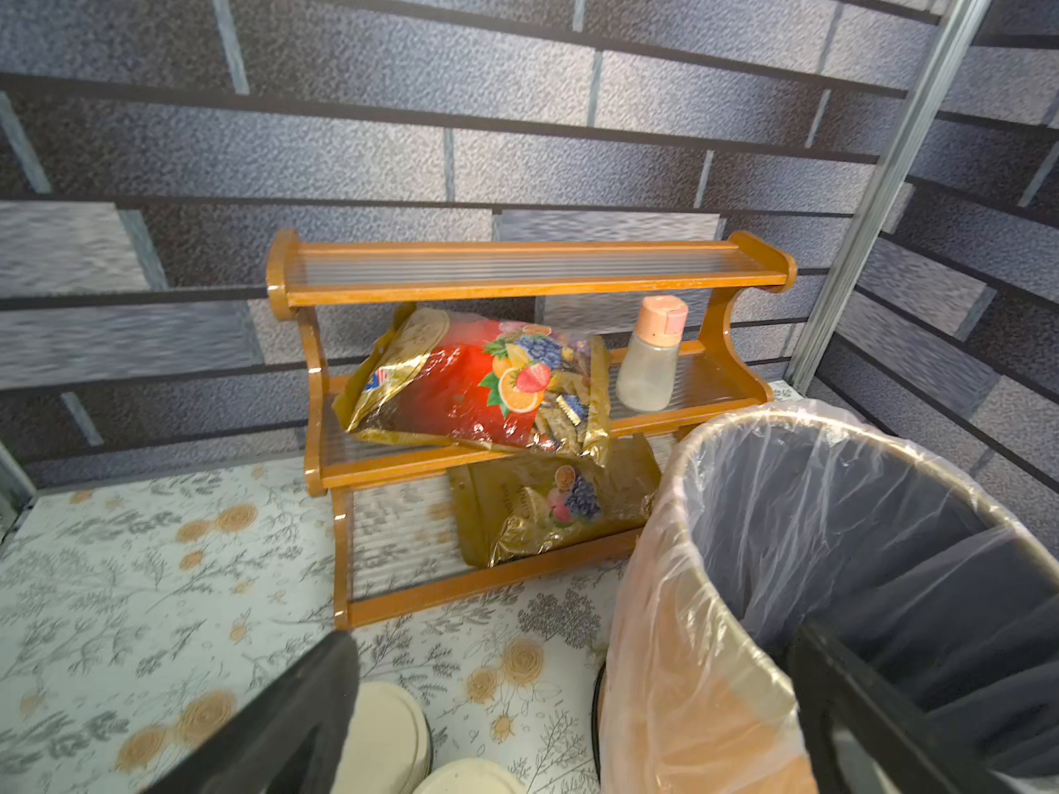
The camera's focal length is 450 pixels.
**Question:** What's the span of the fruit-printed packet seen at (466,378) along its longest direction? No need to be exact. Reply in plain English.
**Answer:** Probably 24 cm.

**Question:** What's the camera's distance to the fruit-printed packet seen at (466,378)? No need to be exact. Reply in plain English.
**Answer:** Maybe 41 cm.

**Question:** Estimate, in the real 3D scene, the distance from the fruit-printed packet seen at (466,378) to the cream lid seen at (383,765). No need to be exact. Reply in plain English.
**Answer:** Around 26 cm.

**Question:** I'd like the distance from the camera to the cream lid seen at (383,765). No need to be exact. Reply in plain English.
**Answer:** Its depth is about 27 cm.

